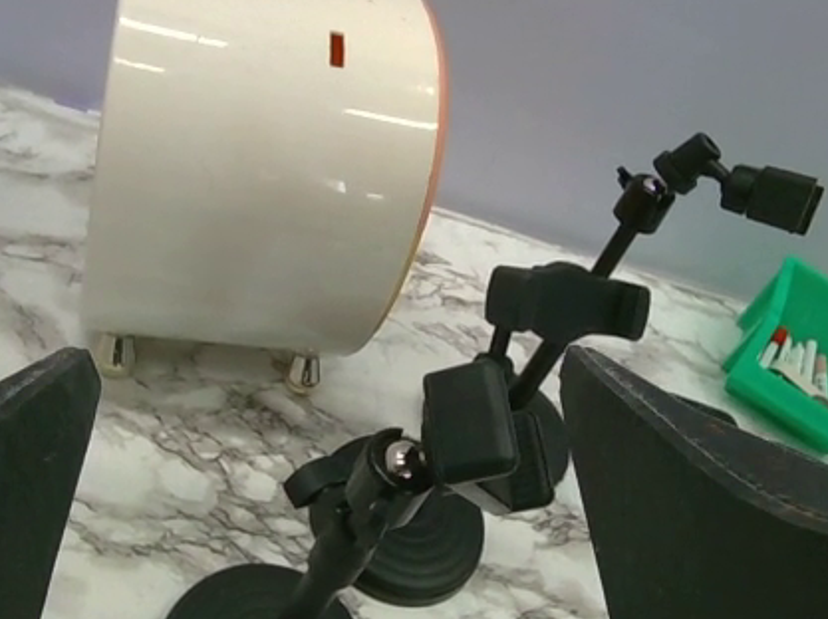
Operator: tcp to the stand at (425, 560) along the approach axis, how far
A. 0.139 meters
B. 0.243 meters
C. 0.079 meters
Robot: C
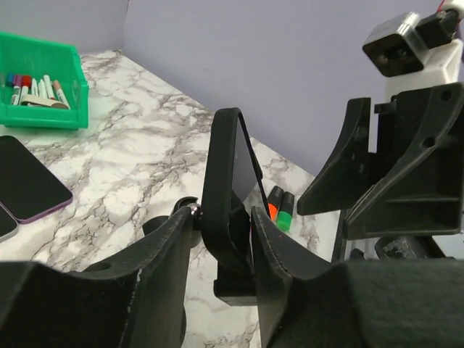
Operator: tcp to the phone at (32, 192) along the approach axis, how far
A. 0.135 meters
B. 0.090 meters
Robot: A
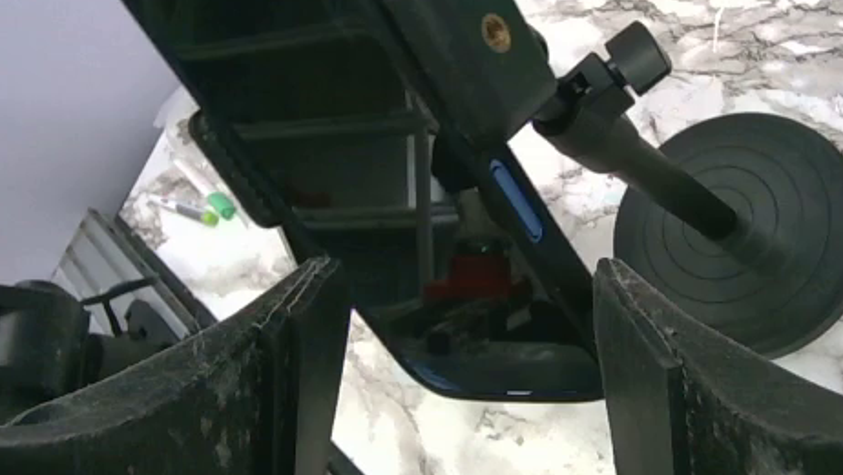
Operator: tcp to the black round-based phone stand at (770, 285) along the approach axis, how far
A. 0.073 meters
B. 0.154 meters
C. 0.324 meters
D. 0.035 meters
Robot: A
